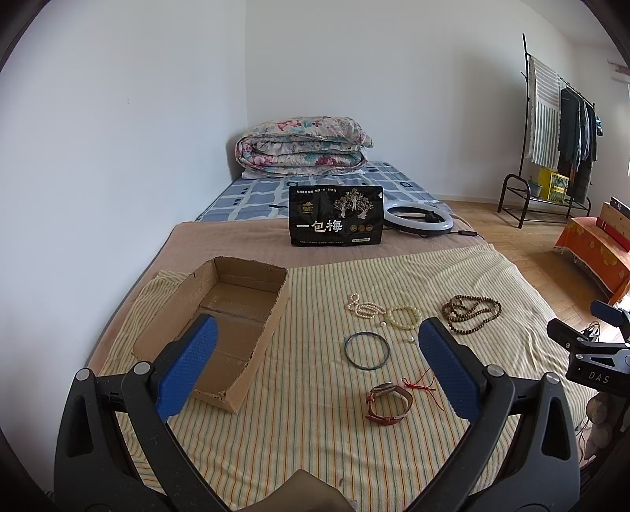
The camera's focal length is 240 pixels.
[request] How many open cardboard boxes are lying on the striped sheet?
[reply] There is one open cardboard box on the striped sheet.
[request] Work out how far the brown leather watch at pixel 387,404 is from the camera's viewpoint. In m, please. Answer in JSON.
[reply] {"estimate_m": 0.261}
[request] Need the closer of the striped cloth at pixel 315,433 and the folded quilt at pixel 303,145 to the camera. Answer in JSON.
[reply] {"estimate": "striped cloth"}
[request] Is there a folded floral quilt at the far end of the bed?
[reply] Yes, there is.
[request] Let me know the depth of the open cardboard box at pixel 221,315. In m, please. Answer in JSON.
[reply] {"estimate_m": 0.394}
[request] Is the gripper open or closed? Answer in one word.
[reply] Open
